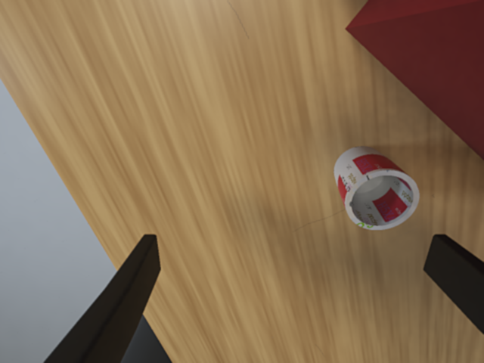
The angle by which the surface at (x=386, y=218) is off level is 89°.
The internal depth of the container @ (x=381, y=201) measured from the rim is 0.030 m.
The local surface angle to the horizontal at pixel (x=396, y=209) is 89°.
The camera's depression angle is 63°.
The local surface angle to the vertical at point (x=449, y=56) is 0°.
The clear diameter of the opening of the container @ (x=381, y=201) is 0.026 m.
